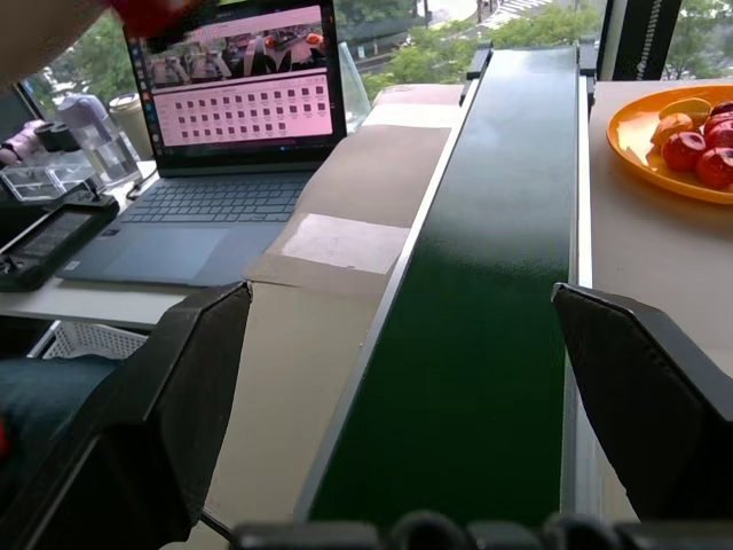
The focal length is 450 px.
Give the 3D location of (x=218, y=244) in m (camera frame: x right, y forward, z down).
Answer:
(-0.170, 0.518, -0.038)

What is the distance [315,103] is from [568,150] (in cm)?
39.9

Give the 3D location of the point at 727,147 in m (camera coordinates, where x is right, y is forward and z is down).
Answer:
(0.277, 0.342, -0.100)

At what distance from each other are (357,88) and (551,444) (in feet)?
1.970

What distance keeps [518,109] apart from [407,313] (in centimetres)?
21.1

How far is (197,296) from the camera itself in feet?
0.289

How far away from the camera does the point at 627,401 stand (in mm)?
75

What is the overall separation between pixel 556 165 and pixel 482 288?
105mm

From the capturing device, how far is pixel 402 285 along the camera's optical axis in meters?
0.213

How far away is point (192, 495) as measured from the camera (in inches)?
2.71

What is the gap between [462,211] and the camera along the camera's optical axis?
9.47 inches

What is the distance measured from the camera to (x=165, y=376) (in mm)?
63

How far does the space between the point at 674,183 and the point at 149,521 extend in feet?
1.268

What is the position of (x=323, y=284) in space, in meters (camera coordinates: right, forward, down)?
(-0.030, 0.319, 0.005)

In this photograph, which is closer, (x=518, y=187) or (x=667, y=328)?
(x=667, y=328)

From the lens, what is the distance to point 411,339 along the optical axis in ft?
0.608

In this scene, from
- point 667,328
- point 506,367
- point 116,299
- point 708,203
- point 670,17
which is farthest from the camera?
point 670,17

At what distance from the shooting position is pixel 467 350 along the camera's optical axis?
0.564 ft

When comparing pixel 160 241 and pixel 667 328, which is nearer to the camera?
pixel 667 328

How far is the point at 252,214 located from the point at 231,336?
49.1 centimetres

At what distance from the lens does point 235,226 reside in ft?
1.783

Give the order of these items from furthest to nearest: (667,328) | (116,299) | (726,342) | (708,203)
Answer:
1. (116,299)
2. (708,203)
3. (726,342)
4. (667,328)

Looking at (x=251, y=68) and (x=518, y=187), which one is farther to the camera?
(x=251, y=68)
